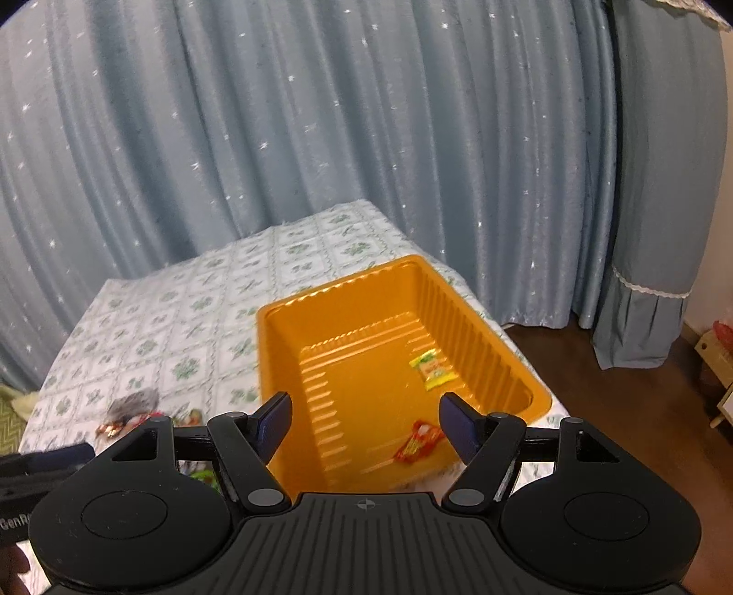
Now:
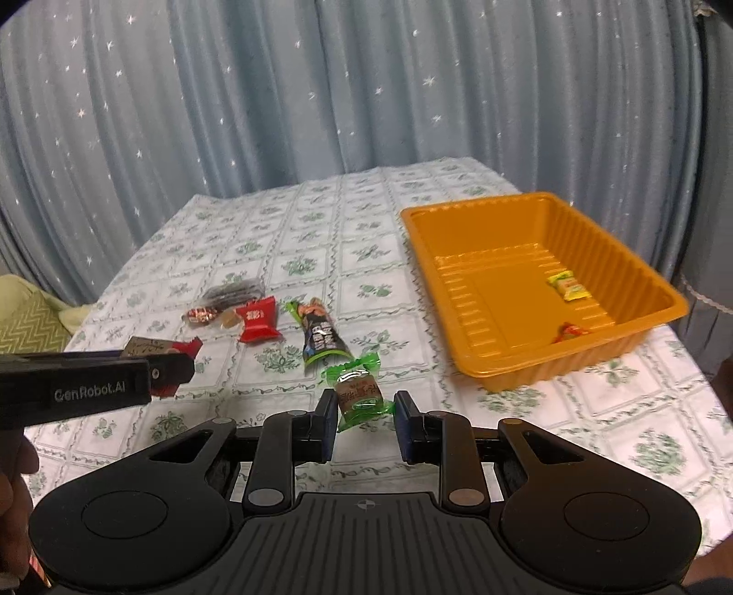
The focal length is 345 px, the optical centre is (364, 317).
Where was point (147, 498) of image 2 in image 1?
on the gripper
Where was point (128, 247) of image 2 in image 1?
[58, 335]
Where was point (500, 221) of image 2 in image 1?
[363, 300]
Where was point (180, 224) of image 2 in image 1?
[95, 315]
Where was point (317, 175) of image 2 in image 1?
[214, 245]
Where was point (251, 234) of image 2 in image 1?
[150, 329]
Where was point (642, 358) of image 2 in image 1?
hidden
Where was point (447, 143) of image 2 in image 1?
[338, 188]
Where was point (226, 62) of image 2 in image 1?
[114, 141]
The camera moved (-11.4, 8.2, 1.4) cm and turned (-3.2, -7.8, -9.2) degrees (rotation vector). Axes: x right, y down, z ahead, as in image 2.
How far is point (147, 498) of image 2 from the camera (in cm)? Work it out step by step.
Match in image 1: it moves with the camera, so can't triangulate
Estimated depth ~ 4.9 cm
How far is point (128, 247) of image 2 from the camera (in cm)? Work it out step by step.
Match in image 1: (58, 335)
Lens distortion: too large to triangulate
Estimated depth ~ 91.8 cm
